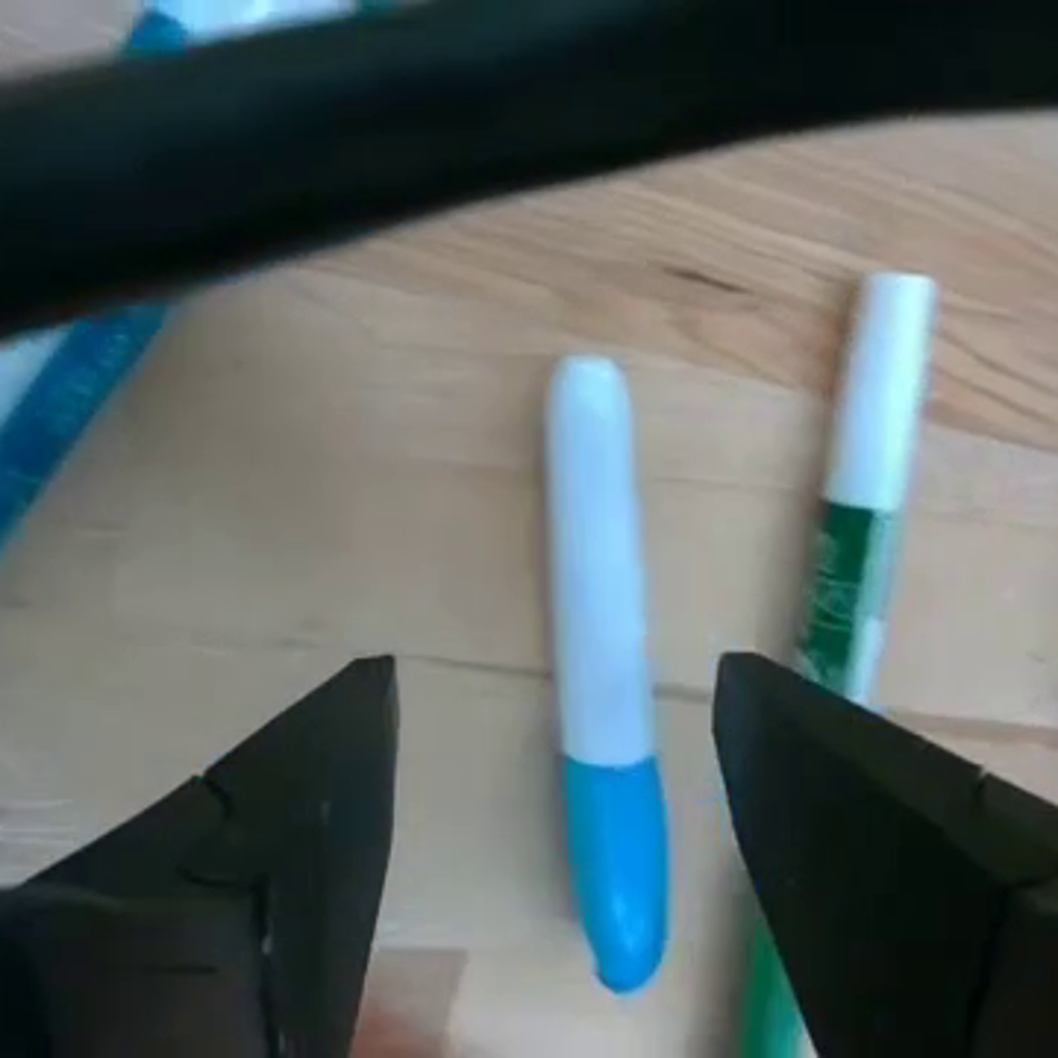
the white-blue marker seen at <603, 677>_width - 12 mm
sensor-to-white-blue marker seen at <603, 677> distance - 121 mm
